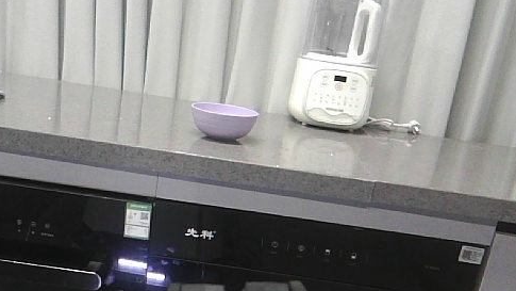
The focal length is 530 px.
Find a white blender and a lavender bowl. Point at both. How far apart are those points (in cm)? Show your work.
White blender: at (332, 89), depth ≈ 129.2 cm
Lavender bowl: at (218, 120), depth ≈ 98.6 cm
Difference across the image ≈ 29.5 cm
Depth difference = 129.2 − 98.6 = 30.6 cm
Distance = √(difference across the image² + depth difference²) = √(29.5² + 30.6²) = 42.5 cm
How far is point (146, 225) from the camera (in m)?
0.931
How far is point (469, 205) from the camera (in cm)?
89.9
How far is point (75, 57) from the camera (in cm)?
149.2
